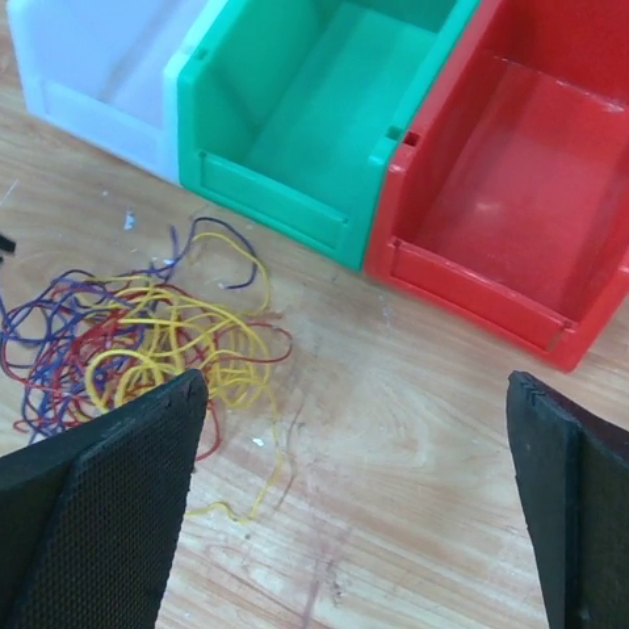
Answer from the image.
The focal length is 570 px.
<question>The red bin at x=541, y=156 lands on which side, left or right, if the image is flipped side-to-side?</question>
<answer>Left.</answer>
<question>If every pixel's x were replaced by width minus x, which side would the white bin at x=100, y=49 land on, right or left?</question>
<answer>Right.</answer>
